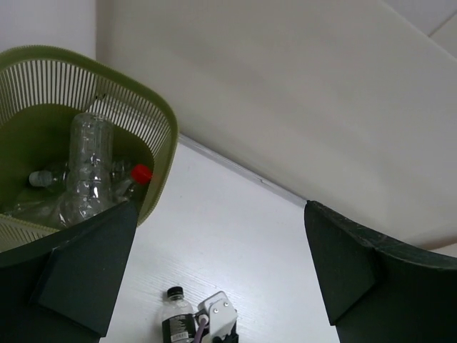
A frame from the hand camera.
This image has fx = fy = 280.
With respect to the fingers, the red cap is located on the left.
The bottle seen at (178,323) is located 44.3 cm from the end effector's fingertips.
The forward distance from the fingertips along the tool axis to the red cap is 19.9 cm.
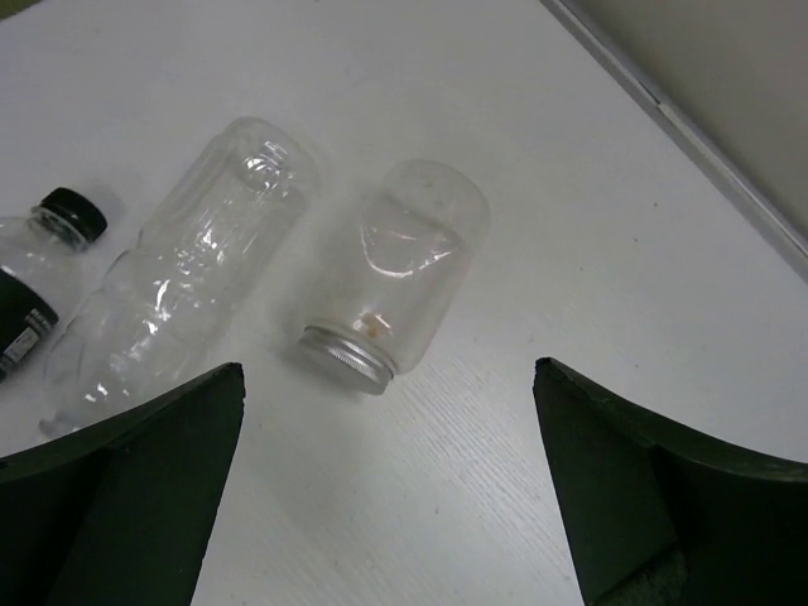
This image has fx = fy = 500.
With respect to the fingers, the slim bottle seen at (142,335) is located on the left.
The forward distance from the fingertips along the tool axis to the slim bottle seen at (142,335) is 6.7 cm.
